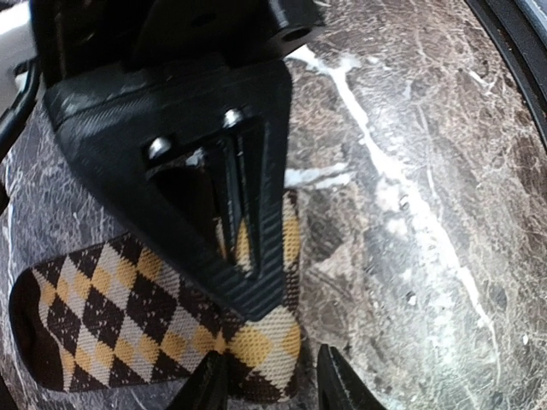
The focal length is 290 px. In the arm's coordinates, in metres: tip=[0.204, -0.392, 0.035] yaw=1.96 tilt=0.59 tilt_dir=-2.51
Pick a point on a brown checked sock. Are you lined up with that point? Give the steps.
Brown checked sock: pixel (105, 318)
Going straight down, the gripper lands at: (273, 361)
Offset right in the image: about -0.087 m
Offset up in the image: about 0.004 m
Image right, in the arm's axes = (cos(yaw), sin(yaw)) = (cos(1.96), sin(1.96)) = (-0.379, 0.925)
Image up, in the arm's axes = (-sin(yaw), cos(yaw)) = (-0.925, -0.379)
Move = offset right * image right + offset up * image up = -0.087 * (-0.379, 0.925) + 0.004 * (-0.925, -0.379) = (0.029, -0.082) m
Goal = tip + move = (0.204, -0.392) + (0.029, -0.082) = (0.233, -0.474) m
Length of the move = sqrt(0.029^2 + (-0.082)^2) = 0.087 m
Lined up (within 0.02 m)? 0.087 >= 0.02, so no
